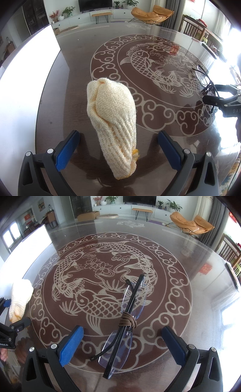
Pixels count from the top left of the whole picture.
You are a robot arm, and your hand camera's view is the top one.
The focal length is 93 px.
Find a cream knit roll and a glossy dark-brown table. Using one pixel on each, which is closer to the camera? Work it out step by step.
Cream knit roll: pixel (113, 120), depth ≈ 7.1 cm
Glossy dark-brown table: pixel (75, 84), depth ≈ 14.8 cm
Depths: 7.1 < 14.8
Closer to the camera: cream knit roll
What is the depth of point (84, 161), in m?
0.096
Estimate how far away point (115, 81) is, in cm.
14.9
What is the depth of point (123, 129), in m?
0.074
